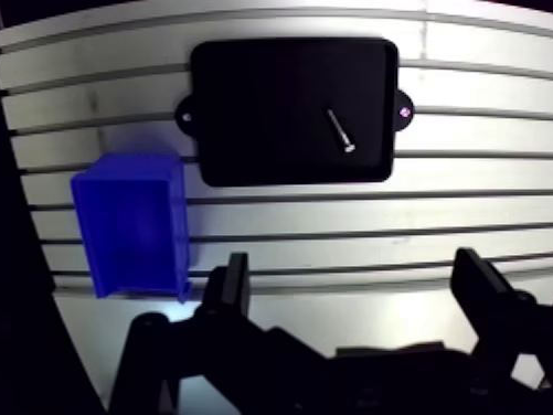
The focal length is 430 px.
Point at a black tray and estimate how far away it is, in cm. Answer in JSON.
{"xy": [253, 109], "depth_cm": 41.3}
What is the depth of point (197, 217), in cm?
48.0
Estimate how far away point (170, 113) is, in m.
0.426
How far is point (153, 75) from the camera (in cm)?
40.1
